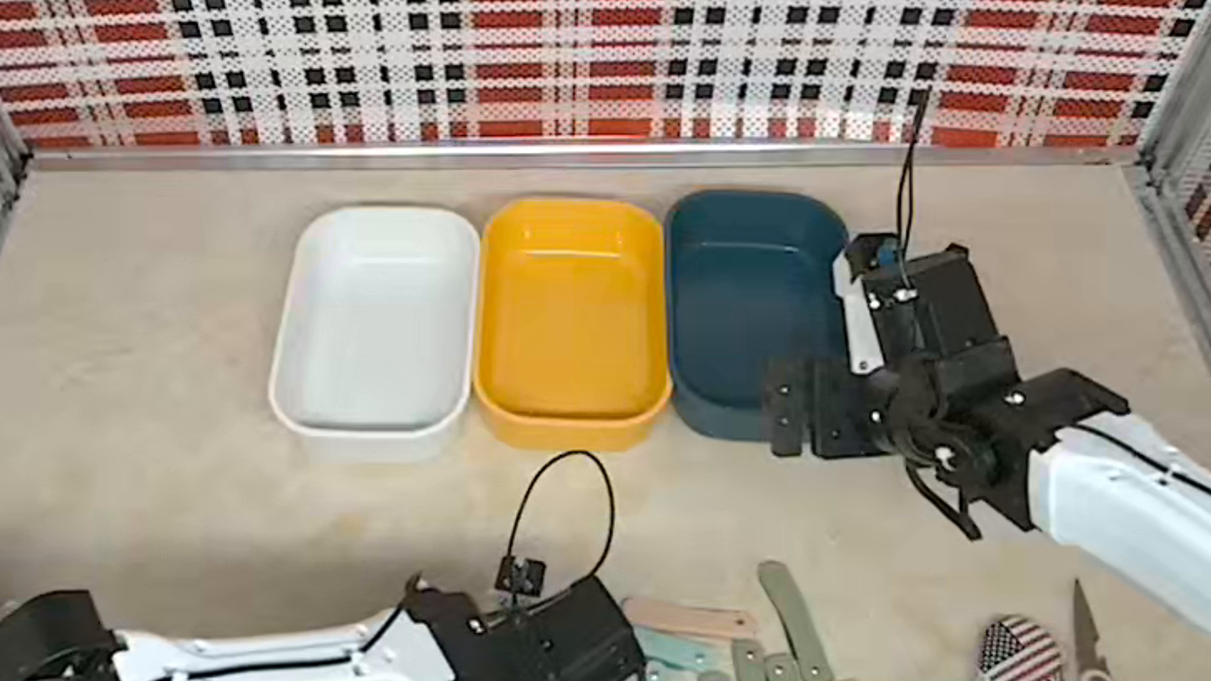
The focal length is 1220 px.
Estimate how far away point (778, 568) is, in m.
0.95
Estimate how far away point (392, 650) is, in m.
0.58
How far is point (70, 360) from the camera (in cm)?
107.8
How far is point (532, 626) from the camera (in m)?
0.69
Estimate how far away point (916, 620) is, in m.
0.93
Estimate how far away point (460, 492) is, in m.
1.00
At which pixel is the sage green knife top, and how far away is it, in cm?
(773, 576), 95.3 cm
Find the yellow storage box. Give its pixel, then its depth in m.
(570, 345), 1.085 m
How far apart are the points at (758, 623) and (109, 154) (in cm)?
82.0
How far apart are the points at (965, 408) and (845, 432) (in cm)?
15.9
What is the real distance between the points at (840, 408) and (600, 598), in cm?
21.9
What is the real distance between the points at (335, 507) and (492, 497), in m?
0.13
